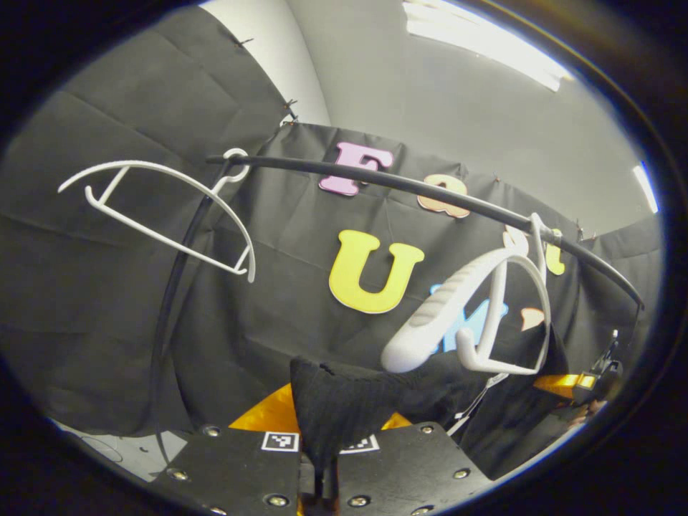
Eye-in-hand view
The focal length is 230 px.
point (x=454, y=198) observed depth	0.234 meters
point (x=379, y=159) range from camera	1.040 meters
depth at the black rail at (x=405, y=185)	0.244 meters
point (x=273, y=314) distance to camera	0.744 meters
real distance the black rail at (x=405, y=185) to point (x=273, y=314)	0.671 meters
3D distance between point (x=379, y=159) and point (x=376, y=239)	0.515 meters
